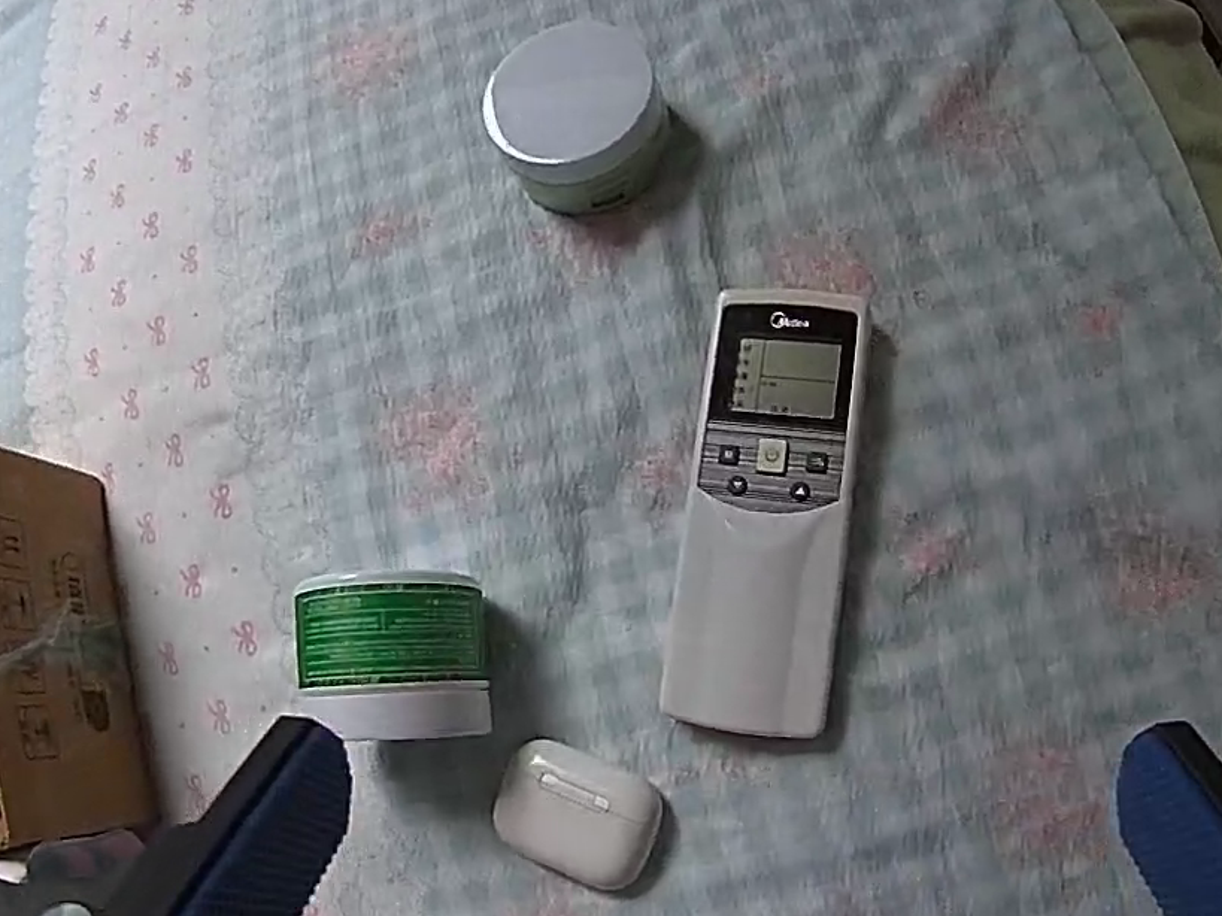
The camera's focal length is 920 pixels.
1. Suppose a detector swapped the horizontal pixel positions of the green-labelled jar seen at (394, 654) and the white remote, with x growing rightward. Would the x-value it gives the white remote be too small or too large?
too small
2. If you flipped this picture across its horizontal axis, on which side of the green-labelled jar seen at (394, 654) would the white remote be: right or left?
right
